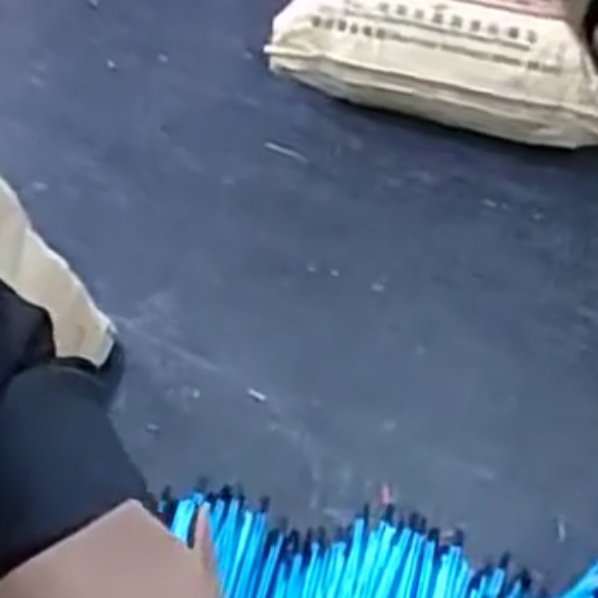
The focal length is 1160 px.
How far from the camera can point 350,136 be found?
1.922 meters

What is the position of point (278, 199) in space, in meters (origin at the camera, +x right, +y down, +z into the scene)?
(-0.033, -0.160, 1.860)

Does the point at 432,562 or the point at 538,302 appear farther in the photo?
the point at 538,302

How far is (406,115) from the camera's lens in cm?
196.1

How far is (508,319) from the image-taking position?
1.685 meters

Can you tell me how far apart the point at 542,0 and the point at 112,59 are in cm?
88.7

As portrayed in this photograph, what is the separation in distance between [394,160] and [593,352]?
1.564ft

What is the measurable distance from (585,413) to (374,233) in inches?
18.25

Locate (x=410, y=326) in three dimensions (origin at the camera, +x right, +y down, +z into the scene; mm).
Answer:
(163, 40, 1689)

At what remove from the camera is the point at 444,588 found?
1.019 meters

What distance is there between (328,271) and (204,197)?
10.76 inches

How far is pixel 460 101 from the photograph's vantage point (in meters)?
1.898

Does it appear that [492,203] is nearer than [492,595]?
No

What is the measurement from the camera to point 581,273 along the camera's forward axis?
170.0cm

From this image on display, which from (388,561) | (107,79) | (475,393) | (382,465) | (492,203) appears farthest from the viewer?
(107,79)

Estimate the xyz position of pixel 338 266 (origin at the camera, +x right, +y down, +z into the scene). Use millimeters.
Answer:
(60, -49, 1752)

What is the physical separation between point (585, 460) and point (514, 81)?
635 millimetres

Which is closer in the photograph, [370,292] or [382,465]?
[382,465]

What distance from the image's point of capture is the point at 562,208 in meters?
1.770

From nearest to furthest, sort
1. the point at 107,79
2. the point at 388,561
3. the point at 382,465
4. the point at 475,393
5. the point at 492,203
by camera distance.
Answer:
the point at 388,561, the point at 382,465, the point at 475,393, the point at 492,203, the point at 107,79

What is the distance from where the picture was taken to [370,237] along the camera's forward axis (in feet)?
6.000

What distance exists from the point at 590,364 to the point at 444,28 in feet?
1.938

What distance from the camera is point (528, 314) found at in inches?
65.91
